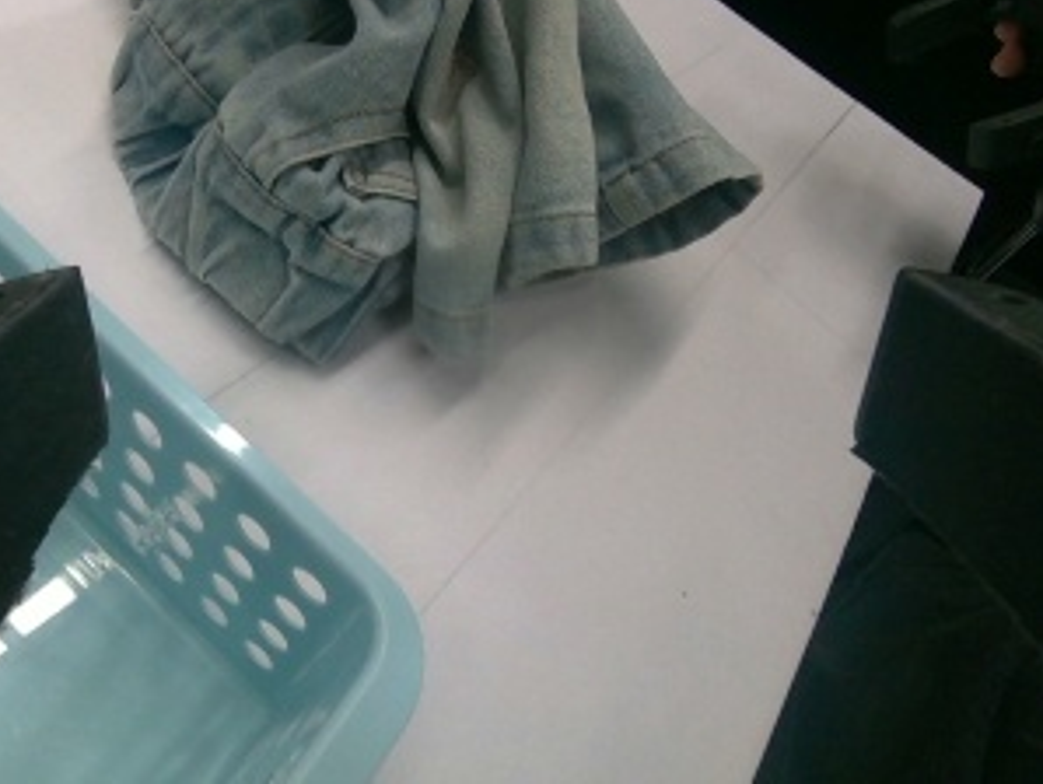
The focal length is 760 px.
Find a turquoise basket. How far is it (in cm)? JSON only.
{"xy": [204, 656], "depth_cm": 19.4}
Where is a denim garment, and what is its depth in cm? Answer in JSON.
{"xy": [404, 124], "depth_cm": 24.6}
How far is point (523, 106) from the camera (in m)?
0.24
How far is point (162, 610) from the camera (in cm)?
19.6
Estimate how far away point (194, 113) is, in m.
0.26
